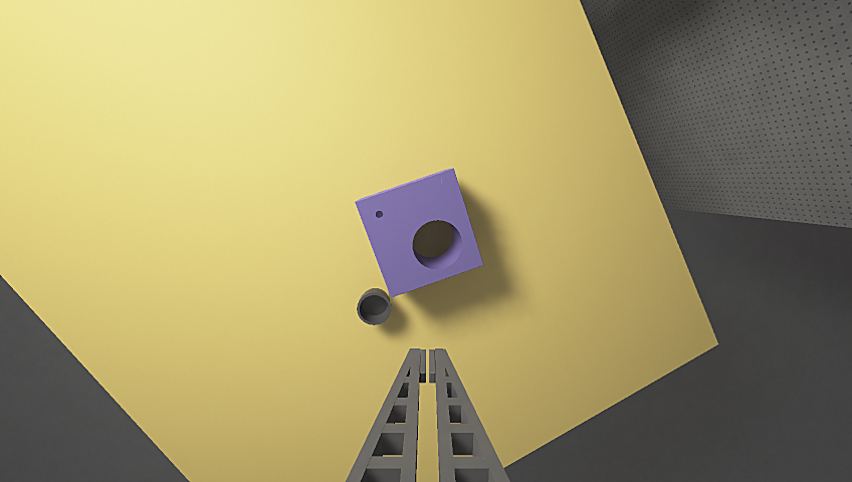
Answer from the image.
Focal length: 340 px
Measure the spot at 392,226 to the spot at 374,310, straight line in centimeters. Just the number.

10

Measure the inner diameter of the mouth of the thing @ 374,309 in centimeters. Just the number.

3

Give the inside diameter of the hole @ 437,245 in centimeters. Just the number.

4

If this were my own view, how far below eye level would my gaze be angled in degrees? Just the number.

78

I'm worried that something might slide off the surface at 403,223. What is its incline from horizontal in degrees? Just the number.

0

